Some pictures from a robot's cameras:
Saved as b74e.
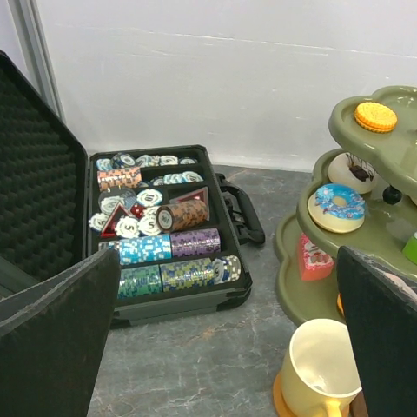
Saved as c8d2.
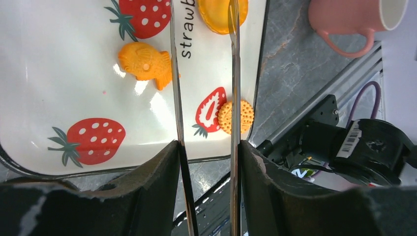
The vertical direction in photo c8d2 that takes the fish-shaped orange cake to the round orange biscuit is down.
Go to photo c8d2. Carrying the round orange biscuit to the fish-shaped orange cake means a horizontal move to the left in the frame.
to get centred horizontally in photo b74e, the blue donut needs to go left.
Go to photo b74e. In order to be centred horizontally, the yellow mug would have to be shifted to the left.
